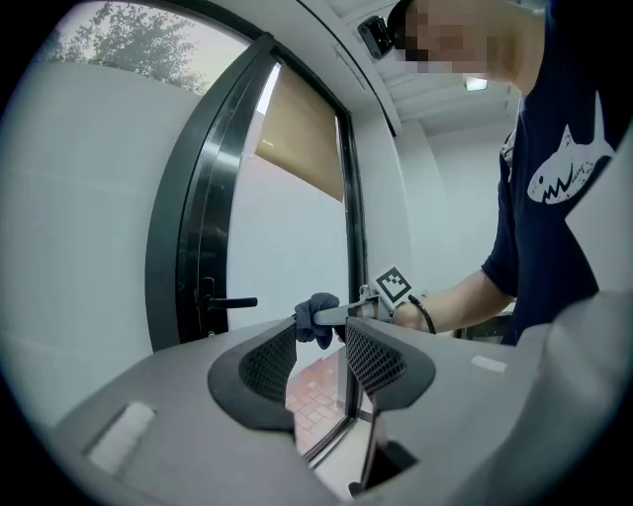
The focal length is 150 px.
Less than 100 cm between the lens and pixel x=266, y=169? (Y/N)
Y.
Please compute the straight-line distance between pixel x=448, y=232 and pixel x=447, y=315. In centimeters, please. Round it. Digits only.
122
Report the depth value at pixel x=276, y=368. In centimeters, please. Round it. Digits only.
8
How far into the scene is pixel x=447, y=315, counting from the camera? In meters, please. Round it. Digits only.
0.22
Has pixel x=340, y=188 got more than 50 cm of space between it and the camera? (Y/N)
Y.
